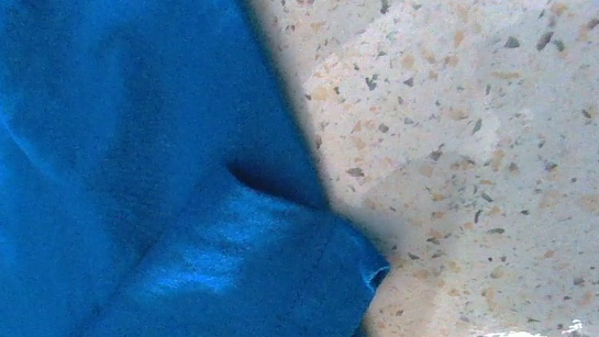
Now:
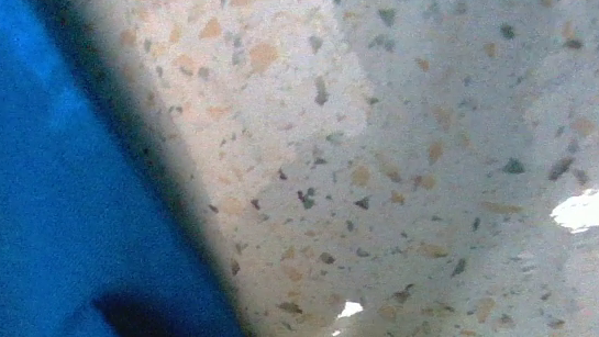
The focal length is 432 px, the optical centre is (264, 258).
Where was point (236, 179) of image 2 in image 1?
[326, 74]
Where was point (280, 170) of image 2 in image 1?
[355, 65]
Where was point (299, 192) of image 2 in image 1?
[366, 78]
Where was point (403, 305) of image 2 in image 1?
[437, 162]
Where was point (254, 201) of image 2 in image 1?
[335, 88]
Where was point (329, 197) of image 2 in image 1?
[386, 79]
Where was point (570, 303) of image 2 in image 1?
[560, 148]
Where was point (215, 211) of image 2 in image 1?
[309, 98]
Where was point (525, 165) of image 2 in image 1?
[520, 41]
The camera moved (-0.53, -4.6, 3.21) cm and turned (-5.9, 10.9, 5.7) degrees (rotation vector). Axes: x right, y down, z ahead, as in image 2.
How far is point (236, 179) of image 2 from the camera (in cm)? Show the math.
In image 1: (326, 74)
Lens distortion: small
Corrected for the turn = (326, 74) rotated by (5.9, -10.9, -5.7) degrees = (223, 19)
Disparity in y = 19 − 179 = -160 px
Pixels from centre = 19 − 258 = -239 px
Depth = (focal length × move down − pixels from centre × move ahead) / disparity = (432 × (-4.6) − (-239) × 3.21) / (-160) = (-1987.2 − (-767.19)) / (-160) = -1220.01 / (-160) = 7.6 cm
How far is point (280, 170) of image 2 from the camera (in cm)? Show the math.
In image 1: (355, 65)
Lens distortion: small
Corrected for the turn = (355, 65) rotated by (5.9, -10.9, -5.7) degrees = (252, 9)
Disparity in y = 9 − 170 = -161 px
Pixels from centre = 9 − 258 = -249 px
Depth = (focal length × move down − pixels from centre × move ahead) / disparity = (432 × (-4.6) − (-249) × 3.21) / (-161) = (-1987.2 − (-799.29)) / (-161) = -1187.91 / (-161) = 7.4 cm
